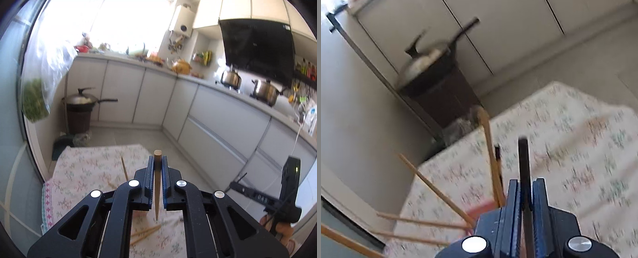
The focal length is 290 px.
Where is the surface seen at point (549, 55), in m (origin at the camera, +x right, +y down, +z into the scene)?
(0.343, -0.364, 1.352)

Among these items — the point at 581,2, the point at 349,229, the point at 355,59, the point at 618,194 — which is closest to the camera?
the point at 618,194

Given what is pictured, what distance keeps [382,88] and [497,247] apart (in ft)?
4.068

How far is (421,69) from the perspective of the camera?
3.471ft

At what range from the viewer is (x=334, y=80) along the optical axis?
0.935 m

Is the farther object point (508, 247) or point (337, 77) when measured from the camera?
point (337, 77)

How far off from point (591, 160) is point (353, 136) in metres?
0.776

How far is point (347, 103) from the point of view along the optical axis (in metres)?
0.954

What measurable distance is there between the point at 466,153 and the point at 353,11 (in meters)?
0.980

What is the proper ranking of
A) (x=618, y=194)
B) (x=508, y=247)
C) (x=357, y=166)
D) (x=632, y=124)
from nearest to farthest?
(x=508, y=247)
(x=618, y=194)
(x=632, y=124)
(x=357, y=166)

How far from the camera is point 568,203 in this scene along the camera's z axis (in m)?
0.422

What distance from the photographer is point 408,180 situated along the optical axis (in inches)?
42.60

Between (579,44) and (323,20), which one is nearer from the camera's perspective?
(323,20)

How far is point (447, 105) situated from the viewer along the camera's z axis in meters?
1.185

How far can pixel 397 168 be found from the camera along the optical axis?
41.72 inches

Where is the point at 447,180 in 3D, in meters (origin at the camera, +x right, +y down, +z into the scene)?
(-0.074, 0.118, 0.649)

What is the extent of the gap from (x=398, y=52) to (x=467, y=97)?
1.403 ft

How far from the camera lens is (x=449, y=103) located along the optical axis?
118.0cm

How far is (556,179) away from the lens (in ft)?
1.555

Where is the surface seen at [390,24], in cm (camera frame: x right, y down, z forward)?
(-43.3, -48.1, 123.7)

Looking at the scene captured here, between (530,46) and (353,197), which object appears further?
(530,46)

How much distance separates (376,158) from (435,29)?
2.129 ft

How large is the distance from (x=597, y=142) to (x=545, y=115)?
15.8 cm
